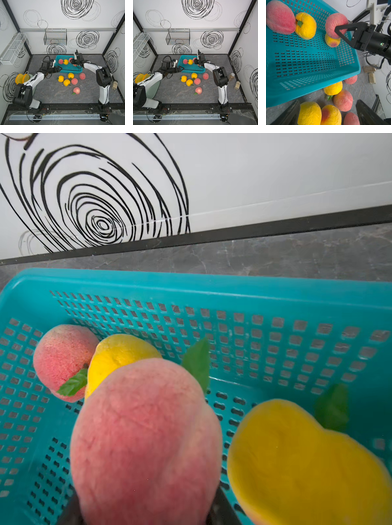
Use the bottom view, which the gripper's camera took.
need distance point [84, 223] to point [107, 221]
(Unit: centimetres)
About 4.5 centimetres, straight-line.

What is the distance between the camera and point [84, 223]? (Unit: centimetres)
Close to 34.3 centimetres.

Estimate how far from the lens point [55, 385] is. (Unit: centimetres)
Roughly 18.9 centimetres.

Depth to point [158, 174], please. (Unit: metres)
Point [158, 174] sits about 0.270 metres away.

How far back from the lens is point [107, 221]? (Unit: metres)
Roughly 0.335 metres.

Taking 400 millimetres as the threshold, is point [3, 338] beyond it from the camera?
No

